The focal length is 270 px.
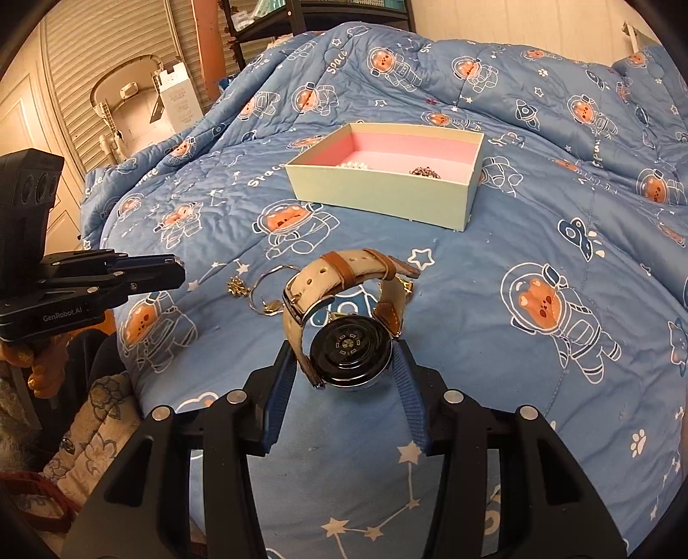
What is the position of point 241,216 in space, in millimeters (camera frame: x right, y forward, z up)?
(-122, 295, 73)

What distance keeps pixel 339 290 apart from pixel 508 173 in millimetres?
298

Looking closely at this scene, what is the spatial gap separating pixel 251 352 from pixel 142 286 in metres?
0.086

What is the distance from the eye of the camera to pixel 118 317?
0.703 ft

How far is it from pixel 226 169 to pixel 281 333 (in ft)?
1.291

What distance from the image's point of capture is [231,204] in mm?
323

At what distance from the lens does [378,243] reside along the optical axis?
22.4cm

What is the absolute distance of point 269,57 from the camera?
50.9 cm

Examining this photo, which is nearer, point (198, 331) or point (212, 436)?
point (212, 436)

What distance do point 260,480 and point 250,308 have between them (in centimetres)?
12.6

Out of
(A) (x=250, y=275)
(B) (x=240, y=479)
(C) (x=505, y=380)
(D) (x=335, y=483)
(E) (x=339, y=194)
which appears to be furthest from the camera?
(E) (x=339, y=194)

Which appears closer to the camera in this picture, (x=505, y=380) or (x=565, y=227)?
(x=505, y=380)

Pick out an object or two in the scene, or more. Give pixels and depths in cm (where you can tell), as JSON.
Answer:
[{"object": "watch", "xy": [350, 352], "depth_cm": 11.7}, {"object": "dark shelf", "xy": [267, 26]}, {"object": "white stand", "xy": [124, 99]}]

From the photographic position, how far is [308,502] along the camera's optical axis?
0.098 meters

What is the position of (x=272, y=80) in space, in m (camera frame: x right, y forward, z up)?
(-0.161, 0.465, 0.449)

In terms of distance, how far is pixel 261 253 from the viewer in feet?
0.802

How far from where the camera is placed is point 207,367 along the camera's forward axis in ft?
0.525

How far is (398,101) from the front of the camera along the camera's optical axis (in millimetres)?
476
